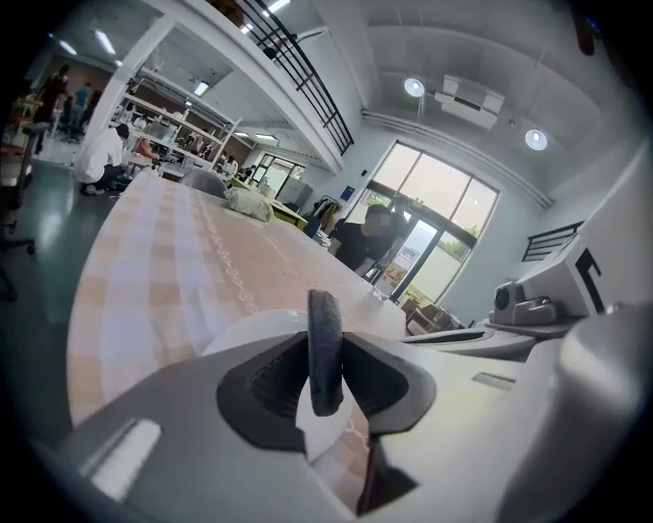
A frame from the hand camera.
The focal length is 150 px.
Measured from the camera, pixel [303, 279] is 12.0 inches away.
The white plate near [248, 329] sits 4.9 inches from the camera.
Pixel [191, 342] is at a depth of 3.4 inches.
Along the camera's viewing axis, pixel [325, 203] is 172.0 inches out.
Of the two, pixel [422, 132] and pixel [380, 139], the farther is pixel [380, 139].
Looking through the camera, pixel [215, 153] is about 78.3 inches away.
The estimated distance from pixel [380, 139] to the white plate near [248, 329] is 223.3 inches.
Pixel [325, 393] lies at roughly 2.9 inches from the camera.
